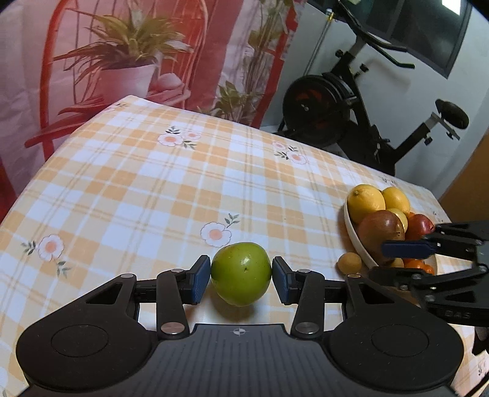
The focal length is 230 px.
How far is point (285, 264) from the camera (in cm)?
13.0
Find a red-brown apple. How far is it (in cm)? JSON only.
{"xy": [382, 232], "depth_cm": 21.1}
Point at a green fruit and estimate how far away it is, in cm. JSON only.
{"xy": [241, 273], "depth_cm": 13.9}
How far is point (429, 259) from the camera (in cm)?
26.2
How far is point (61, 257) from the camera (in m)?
0.154
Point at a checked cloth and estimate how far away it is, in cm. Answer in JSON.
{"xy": [137, 183], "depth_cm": 24.0}
